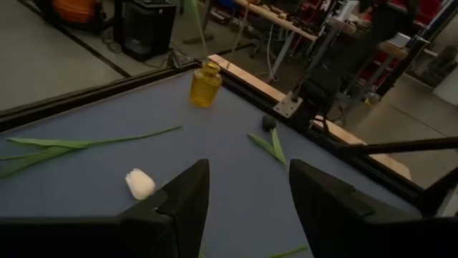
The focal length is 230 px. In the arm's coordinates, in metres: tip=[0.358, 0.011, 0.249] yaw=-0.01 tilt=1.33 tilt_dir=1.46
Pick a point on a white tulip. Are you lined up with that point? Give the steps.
White tulip: at (140, 183)
Going straight down, the gripper lands: below the picture
Error right in the picture ≈ -0.064 m
Error up in the picture ≈ 0.152 m
Picture right, in the arm's axes = (cos(yaw), sin(yaw)) = (cos(-0.01), sin(-0.01)) = (1.000, -0.010)
Picture up, in the arm's axes = (-sin(yaw), cos(yaw)) = (0.010, 1.000)
Move = error right · picture right + error up · picture up = -0.064 · (1.000, -0.010) + 0.152 · (0.010, 1.000) = (-0.062, 0.153) m
Goal = tip + move = (0.358, 0.011) + (-0.062, 0.153) = (0.296, 0.164) m
Length of the move = √((-0.062)² + 0.153²) = 0.165 m
Lined up (within 0.02 m)? 0.165 ≥ 0.02, so no
